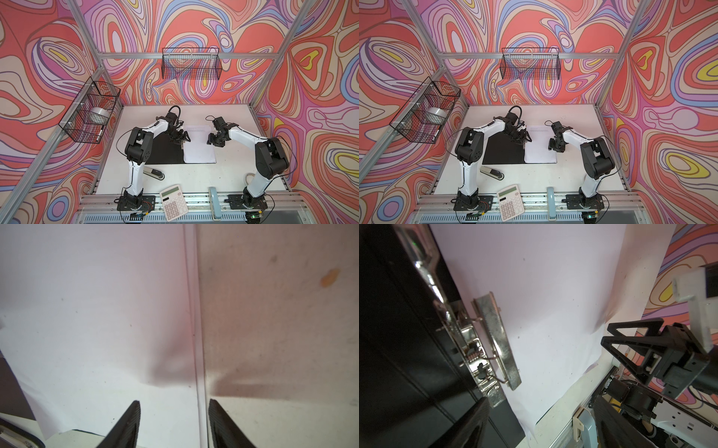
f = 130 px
### How far left/right must the TCP travel to sit in line with the metal clip at (494,340)?
[A] right by 25 millimeters
[B] left by 25 millimeters
[B] left by 25 millimeters

### In the gripper's frame of reference, is the metal clip at (494,340) up or down from the jaws' axis, and how much?
[A] up by 52 millimeters
[B] down by 52 millimeters
[A] up by 52 millimeters

